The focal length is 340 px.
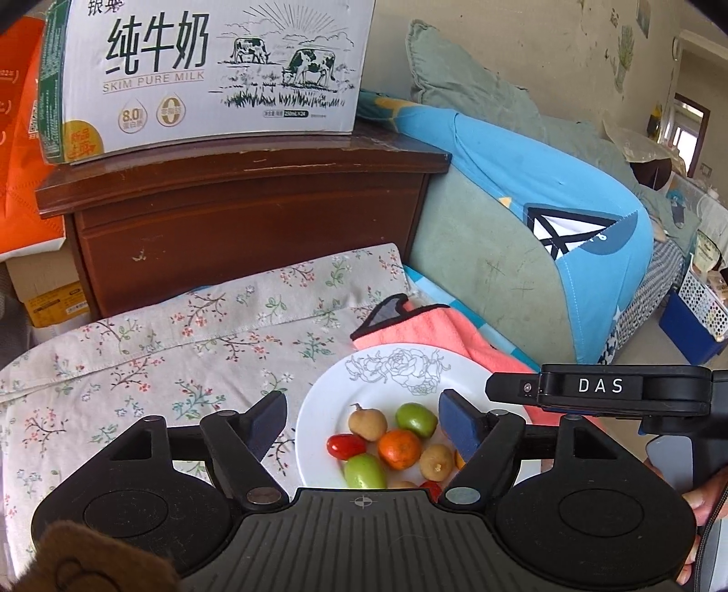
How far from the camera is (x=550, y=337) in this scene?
1.193 feet

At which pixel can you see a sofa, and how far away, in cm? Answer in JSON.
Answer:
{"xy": [510, 255], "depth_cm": 38.8}

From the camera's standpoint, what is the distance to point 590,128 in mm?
1048

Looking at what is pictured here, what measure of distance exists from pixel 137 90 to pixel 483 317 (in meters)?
0.50

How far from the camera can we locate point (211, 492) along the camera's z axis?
0.06 metres

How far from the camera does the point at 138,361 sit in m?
0.28

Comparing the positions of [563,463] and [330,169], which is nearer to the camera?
[563,463]

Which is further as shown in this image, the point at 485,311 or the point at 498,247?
the point at 485,311

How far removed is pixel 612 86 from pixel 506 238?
180.1cm

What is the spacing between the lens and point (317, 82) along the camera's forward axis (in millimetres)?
321

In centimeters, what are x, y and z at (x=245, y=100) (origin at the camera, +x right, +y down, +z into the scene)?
(-12.6, -22.5, 29.0)

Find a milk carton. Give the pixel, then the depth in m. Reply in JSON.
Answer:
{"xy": [205, 73], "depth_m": 0.247}

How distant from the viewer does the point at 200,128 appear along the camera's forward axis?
280mm

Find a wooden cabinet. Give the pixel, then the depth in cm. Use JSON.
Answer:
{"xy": [246, 219], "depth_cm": 33.1}

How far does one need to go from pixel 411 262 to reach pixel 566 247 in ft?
0.87

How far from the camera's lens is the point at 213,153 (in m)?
0.26

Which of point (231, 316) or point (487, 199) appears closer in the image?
point (231, 316)

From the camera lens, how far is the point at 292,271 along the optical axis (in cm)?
37.4

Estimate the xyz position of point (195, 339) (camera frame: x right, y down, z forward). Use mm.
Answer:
(-171, 25, 313)

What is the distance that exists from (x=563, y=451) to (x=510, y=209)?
36.1cm
